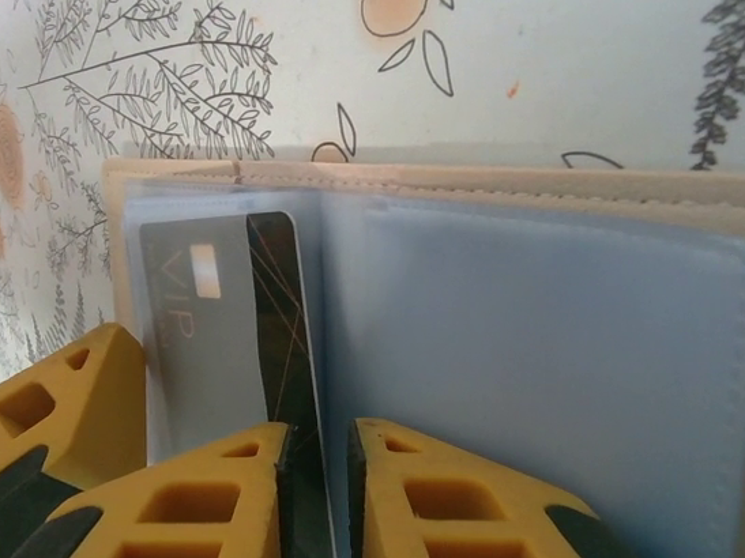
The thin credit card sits 3.7 cm from the gripper's fingertips.
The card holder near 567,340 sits 4.5 cm from the gripper's fingertips.
